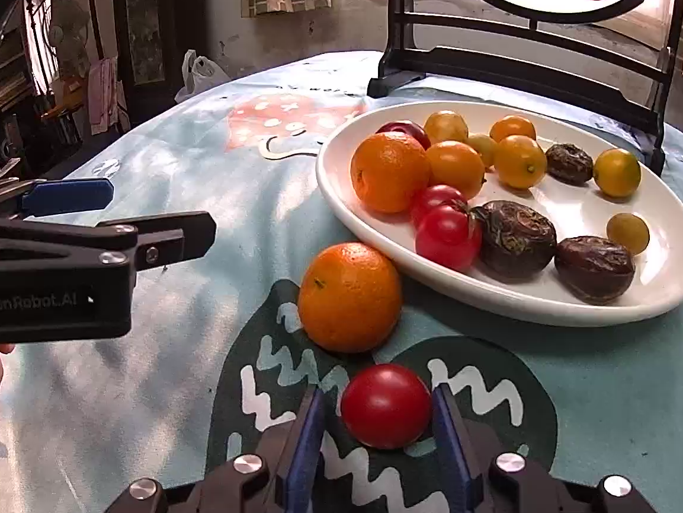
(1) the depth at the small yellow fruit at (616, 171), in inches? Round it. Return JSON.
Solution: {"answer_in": 8}
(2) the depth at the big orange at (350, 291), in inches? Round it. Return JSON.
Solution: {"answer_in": 5}
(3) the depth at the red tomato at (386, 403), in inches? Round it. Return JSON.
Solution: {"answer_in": 4}
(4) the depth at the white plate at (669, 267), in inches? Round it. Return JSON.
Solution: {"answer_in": 7}
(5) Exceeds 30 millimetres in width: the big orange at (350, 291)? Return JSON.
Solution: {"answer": true}
